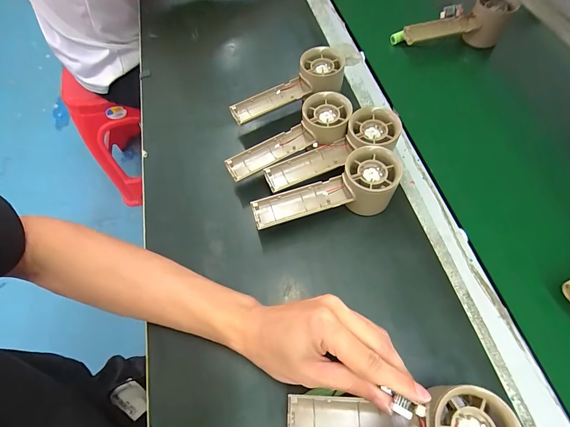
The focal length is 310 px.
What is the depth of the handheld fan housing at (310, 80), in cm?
40.5
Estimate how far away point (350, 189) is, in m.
0.309
